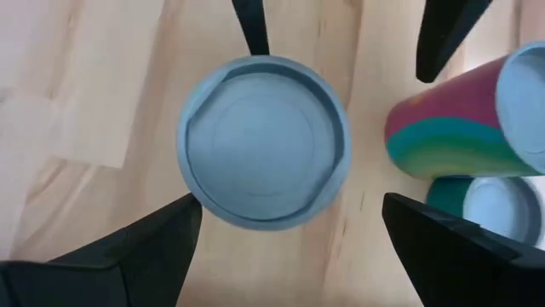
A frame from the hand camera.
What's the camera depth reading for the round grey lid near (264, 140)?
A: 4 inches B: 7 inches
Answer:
A
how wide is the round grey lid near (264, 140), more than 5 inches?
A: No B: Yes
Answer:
A
